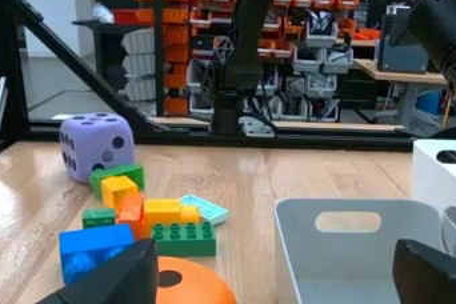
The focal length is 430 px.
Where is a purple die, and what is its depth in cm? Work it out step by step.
Location: (95, 134)
Endpoints: (63, 156), (129, 128)
Span in pixels = √((129 - 63)² + (156 - 128)²) = 72 px
Real span ≈ 9.7 cm
Depth = focal length · real span / span in pixels = 430 · 9.7 / 72 = 57.9 cm
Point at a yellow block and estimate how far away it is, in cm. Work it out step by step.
Location: (119, 186)
Endpoints: (102, 192), (136, 192)
Span in pixels = 136 - 102 = 34 px
Real span ≈ 3.9 cm
Depth = focal length · real span / span in pixels = 430 · 3.9 / 34 = 49.3 cm
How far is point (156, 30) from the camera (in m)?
2.652
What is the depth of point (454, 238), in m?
0.331
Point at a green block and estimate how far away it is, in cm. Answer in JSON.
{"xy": [184, 240], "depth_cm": 41.7}
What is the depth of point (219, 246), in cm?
44.1
